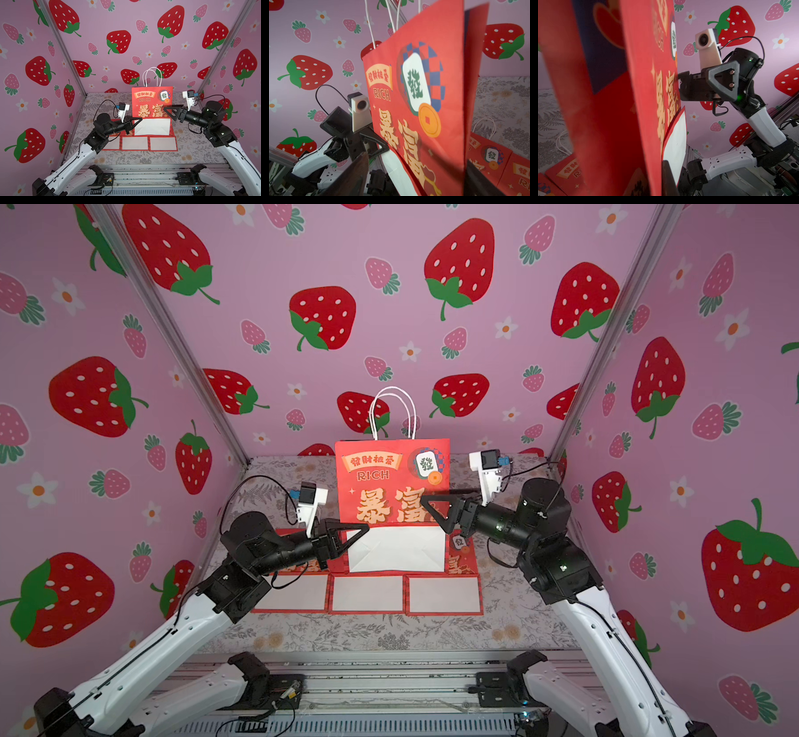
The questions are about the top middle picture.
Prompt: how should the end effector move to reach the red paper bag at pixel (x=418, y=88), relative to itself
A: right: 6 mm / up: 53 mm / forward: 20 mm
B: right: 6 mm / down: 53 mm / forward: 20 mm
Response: A

